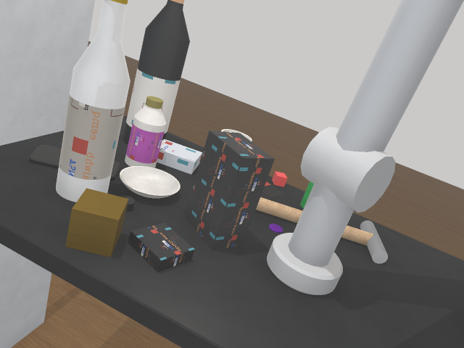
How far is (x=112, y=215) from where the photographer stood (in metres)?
0.492

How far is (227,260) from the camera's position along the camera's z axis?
57.8cm

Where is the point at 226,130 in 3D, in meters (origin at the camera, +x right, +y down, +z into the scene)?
(-0.011, -0.089, 0.838)

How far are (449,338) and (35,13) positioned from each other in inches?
37.29

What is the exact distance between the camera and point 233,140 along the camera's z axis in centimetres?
58.7

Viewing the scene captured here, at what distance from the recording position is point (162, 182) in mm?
723

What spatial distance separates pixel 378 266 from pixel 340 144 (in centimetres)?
28.9

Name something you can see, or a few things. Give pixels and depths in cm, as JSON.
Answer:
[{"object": "cube", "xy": [279, 179], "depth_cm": 88.1}]

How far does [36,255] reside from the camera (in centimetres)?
49.5

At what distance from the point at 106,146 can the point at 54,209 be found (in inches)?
4.46

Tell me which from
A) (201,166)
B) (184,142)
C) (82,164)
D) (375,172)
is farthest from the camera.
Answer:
(184,142)

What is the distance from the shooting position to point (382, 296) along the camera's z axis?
2.022ft

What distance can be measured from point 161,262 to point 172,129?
311.0cm

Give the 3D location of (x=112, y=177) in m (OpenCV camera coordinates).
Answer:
(-0.202, 0.007, 0.683)

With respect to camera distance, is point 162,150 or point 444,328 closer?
point 444,328

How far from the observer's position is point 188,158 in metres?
0.801

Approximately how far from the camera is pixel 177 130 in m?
3.543
